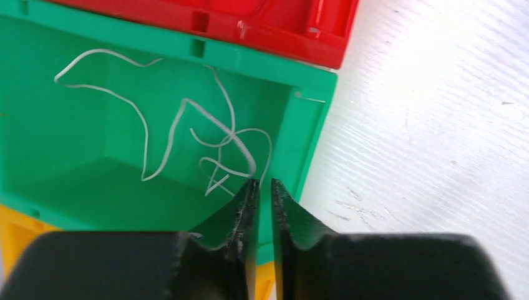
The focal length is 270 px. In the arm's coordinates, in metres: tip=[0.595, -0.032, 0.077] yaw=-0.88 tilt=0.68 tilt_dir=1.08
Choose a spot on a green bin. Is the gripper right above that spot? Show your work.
Green bin: pixel (75, 181)
Going straight down, the gripper lands at: (285, 162)
Gap right in the image ≈ -0.140 m
Gap up in the image ≈ -0.012 m
Image right, in the arm's axes = (cos(yaw), sin(yaw)) = (cos(-0.88), sin(-0.88)) = (0.637, -0.771)
Image up, in the arm's axes = (-sin(yaw), cos(yaw)) = (0.771, 0.637)
Move = gap right · image right + gap up · image up = -0.140 · (0.637, -0.771) + (-0.012) · (0.771, 0.637) = (-0.098, 0.100) m
Target = tip + move = (0.595, -0.032) + (-0.098, 0.100) = (0.497, 0.068) m
Distance to move = √((-0.098)² + 0.100²) = 0.140 m
Lined up (within 0.02 m)? 0.140 ≥ 0.02, so no
